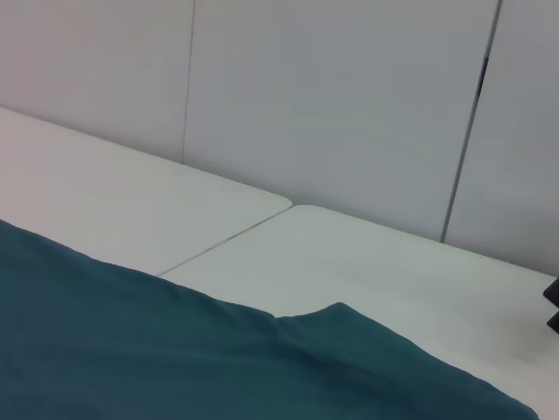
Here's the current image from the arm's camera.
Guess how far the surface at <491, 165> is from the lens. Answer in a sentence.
The surface at <491, 165> sits 78.4 centimetres from the camera.

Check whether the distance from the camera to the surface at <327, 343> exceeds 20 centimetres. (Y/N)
Y

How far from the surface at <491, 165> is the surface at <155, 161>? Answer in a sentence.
As the crow flies, the surface at <155, 161> to the surface at <491, 165> is 44.0 centimetres.

